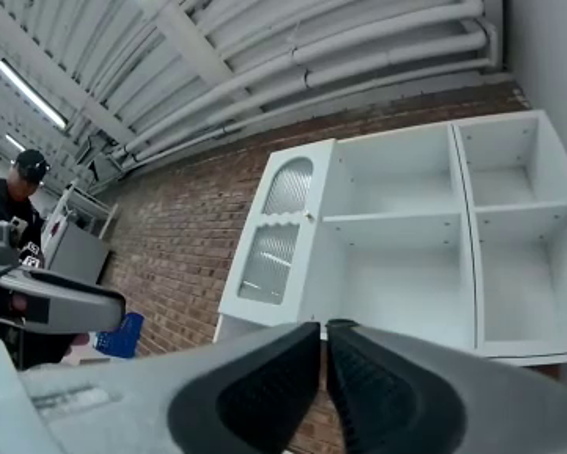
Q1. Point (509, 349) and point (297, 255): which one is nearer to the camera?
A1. point (509, 349)

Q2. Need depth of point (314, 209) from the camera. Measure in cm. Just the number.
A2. 71.4

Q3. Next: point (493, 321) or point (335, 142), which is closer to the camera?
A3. point (493, 321)

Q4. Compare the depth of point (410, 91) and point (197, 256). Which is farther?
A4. point (197, 256)

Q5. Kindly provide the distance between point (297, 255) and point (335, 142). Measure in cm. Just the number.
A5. 44.3

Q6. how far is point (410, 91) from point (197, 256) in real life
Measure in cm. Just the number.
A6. 168.3

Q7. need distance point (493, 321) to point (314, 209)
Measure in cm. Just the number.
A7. 63.2

